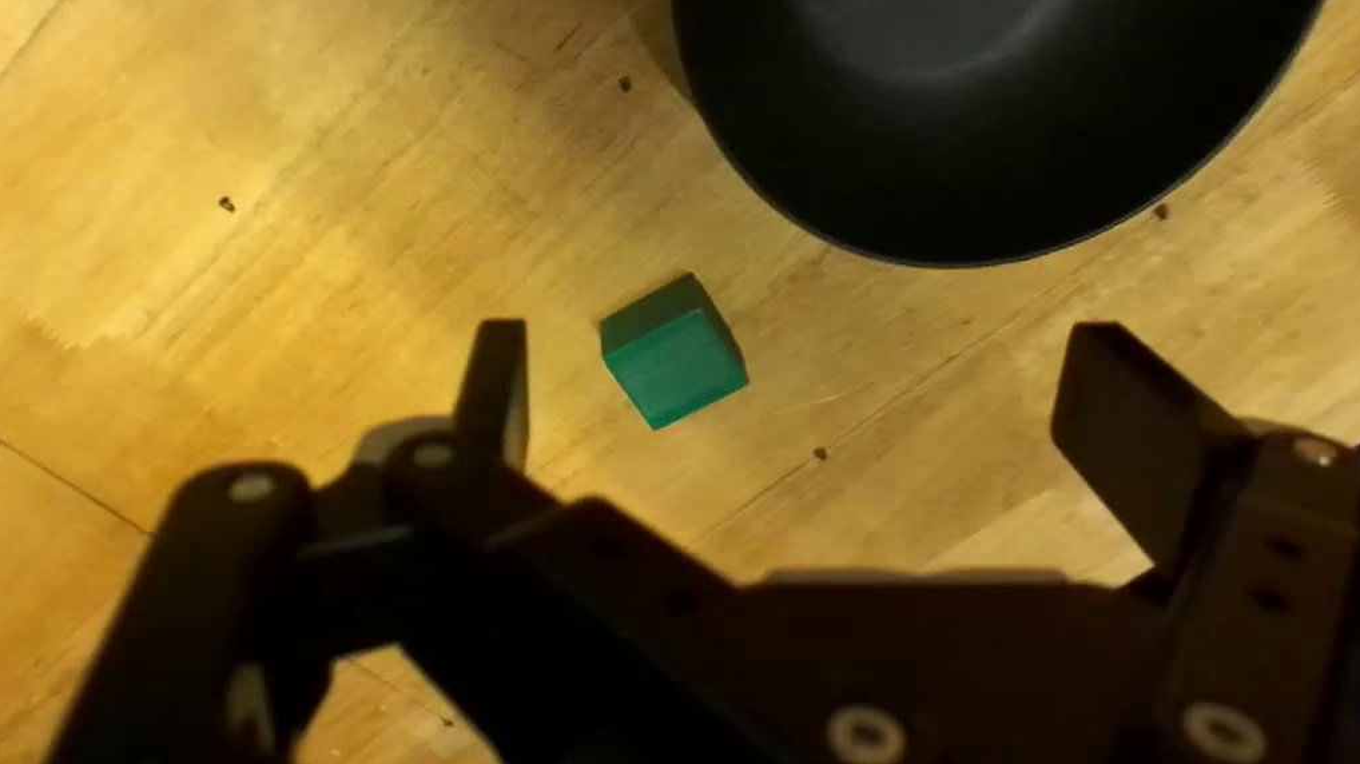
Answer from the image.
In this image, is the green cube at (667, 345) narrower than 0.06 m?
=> yes
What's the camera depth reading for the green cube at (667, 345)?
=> approximately 0.360 m
